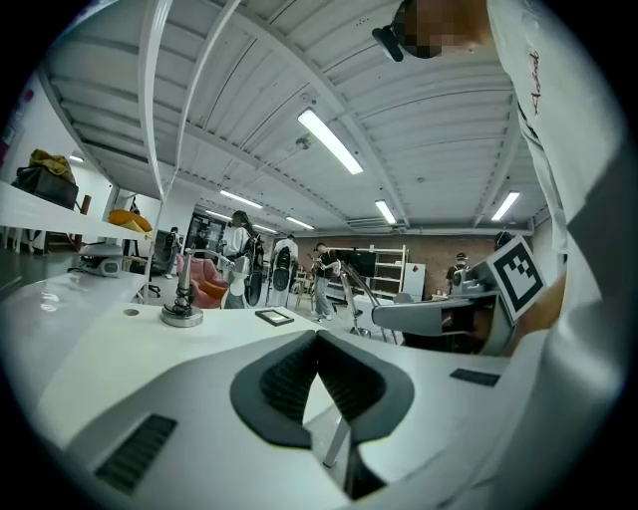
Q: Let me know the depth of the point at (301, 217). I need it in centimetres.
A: I'd estimate 499.5 centimetres.
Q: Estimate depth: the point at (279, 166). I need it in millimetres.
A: About 2789 millimetres from the camera.
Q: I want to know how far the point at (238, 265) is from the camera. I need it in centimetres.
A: The camera is 45.4 centimetres from the point at (238, 265).
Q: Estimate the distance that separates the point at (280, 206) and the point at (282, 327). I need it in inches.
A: Somewhere around 187.4 inches.
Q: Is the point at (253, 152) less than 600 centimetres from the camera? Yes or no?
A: yes
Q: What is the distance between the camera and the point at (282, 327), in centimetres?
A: I'd say 56.4 centimetres.
